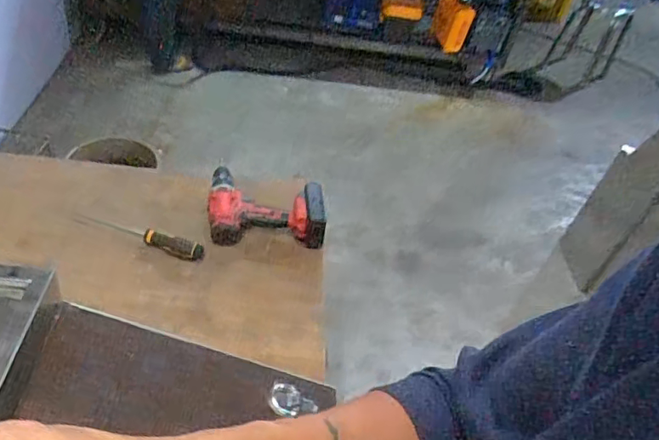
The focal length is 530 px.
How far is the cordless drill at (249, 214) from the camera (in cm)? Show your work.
Edge pixels: (206, 205), (327, 220)
Physical size ≈ 22.0 cm
Apparent size = sqrt((327 - 206)^2 + (220 - 205)^2) = 122 px
Distance from the camera = focal length * physical size / apparent size = 530 * 22.0 / 122 = 95.6 cm
